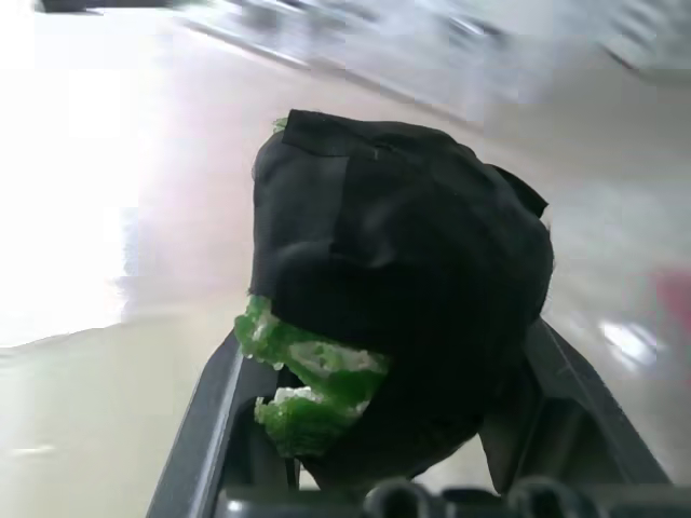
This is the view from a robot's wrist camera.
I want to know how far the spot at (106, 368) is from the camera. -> around 13.9 cm
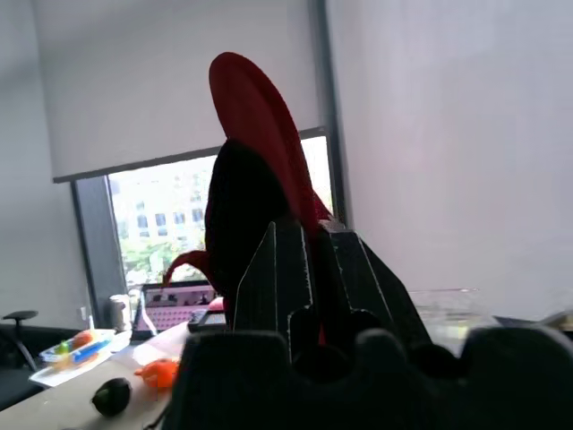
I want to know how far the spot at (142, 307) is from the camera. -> around 112.8 cm
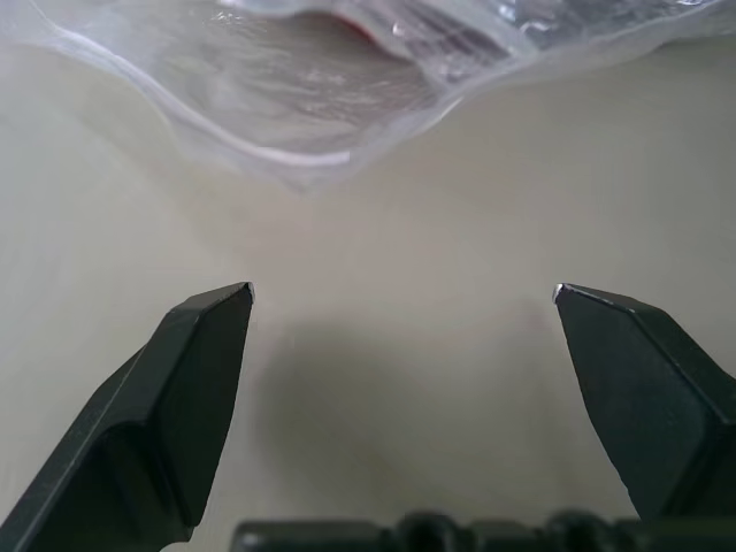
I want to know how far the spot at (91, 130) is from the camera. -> around 14.9 cm
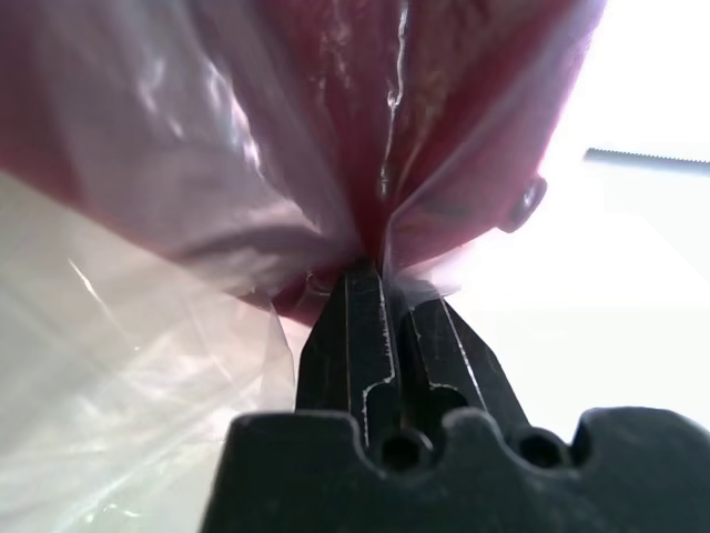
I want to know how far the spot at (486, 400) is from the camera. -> around 6.5 cm
